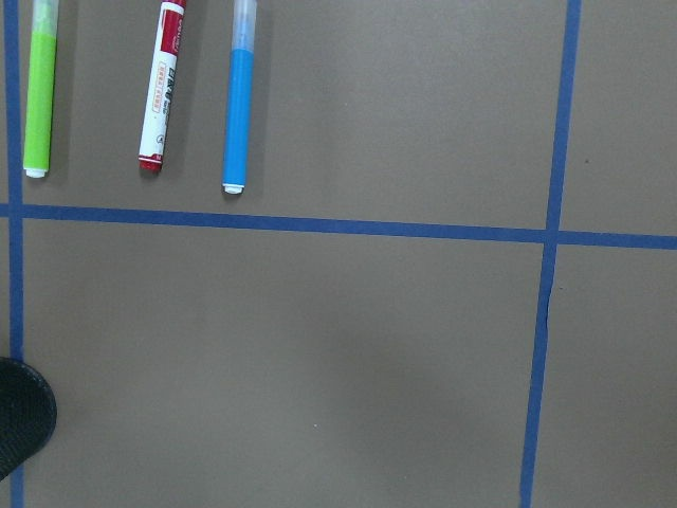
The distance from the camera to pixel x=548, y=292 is 0.369 meters.
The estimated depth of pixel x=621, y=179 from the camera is 0.362 meters.
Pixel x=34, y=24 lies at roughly 0.334 meters from the camera.
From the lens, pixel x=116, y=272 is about 0.359 meters away.
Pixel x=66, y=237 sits 0.356 meters from the camera.
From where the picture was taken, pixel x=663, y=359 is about 0.375 meters away.
